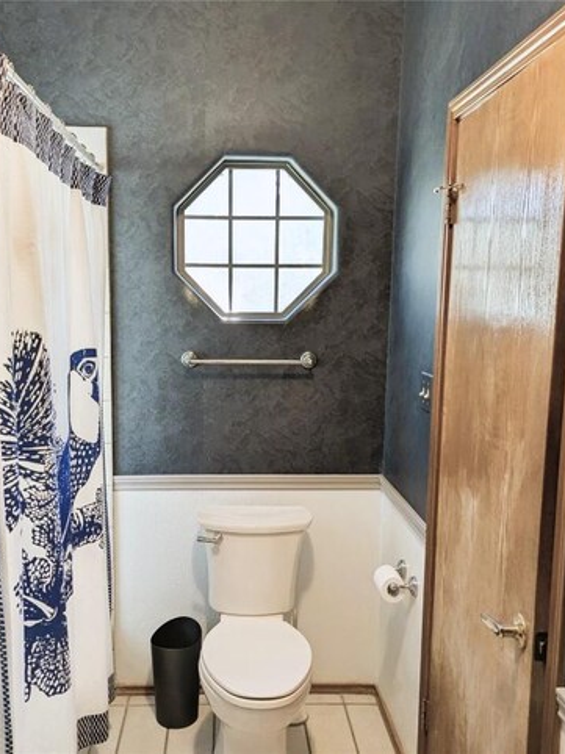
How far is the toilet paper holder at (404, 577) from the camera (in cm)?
196.1
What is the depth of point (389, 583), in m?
1.938
